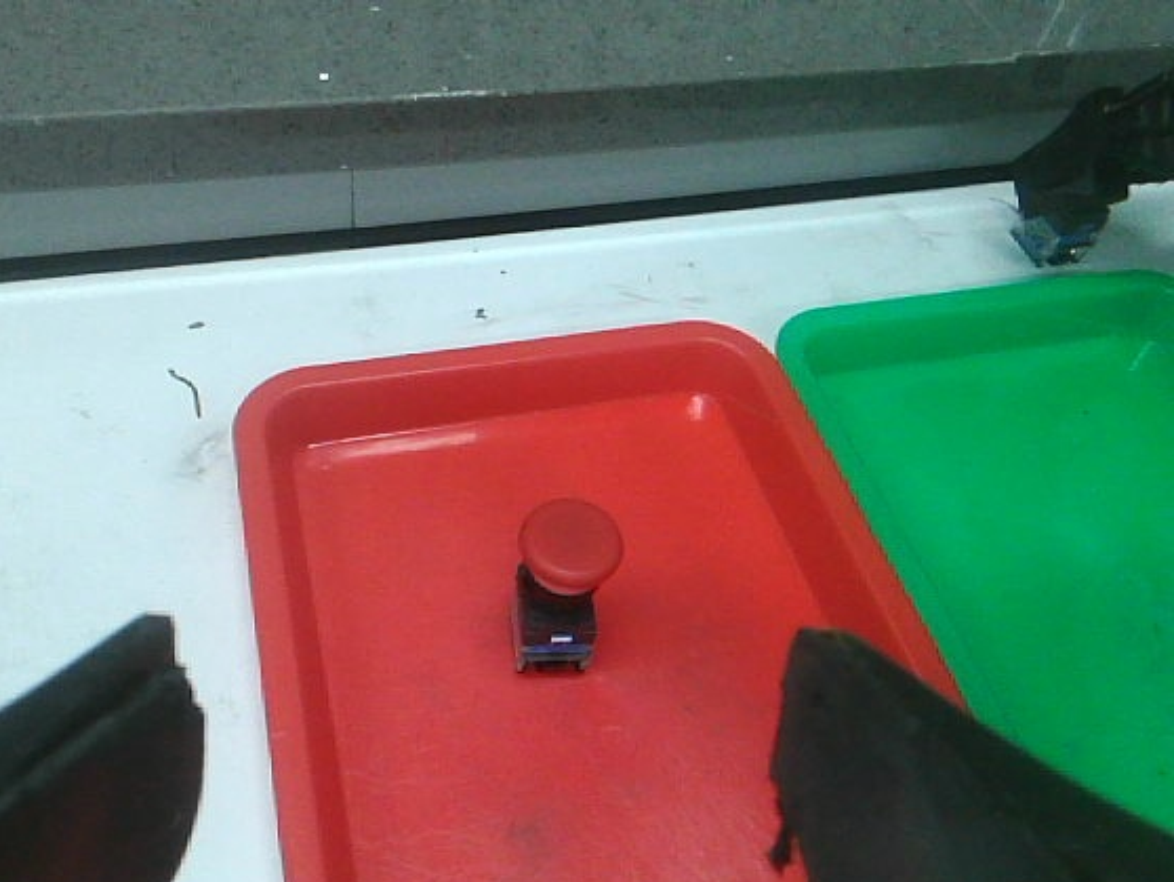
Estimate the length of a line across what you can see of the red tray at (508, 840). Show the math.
Real size ≈ 25.9 cm
Opposite edges: (270, 722), (932, 646)
Apparent size = √((932 - 270)² + (722 - 646)²) = 666 px
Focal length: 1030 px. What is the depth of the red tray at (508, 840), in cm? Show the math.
Depth = focal length · real size / apparent size = 1030 · 25.9 / 666 = 40.1 cm
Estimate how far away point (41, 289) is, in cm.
53.6
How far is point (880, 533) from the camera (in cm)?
44.8
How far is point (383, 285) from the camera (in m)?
0.561
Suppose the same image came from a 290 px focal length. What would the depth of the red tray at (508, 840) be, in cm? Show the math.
Depth = focal length · real size / apparent size = 290 · 25.9 / 666 = 11.3 cm
